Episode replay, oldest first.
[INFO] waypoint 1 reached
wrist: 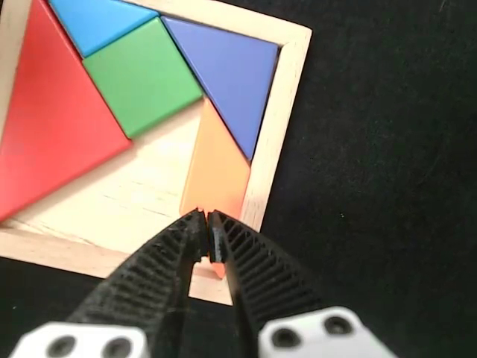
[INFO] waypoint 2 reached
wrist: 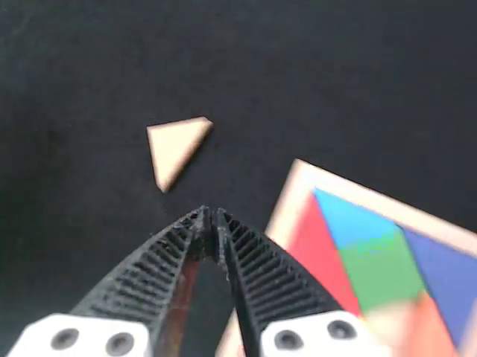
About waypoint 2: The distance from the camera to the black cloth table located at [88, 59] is 21.1cm.
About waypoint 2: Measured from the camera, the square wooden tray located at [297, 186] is 19.1cm away.
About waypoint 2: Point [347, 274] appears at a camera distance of 18.2cm.
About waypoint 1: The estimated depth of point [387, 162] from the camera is 15.3cm.
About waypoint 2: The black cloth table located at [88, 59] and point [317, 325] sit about 20.2cm from each other.
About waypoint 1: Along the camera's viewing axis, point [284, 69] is 14.3cm out.
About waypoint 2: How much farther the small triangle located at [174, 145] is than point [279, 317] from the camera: 11.9cm.
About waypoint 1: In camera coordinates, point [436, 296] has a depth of 15.9cm.
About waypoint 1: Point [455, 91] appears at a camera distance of 15.2cm.
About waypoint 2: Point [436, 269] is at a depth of 17.8cm.
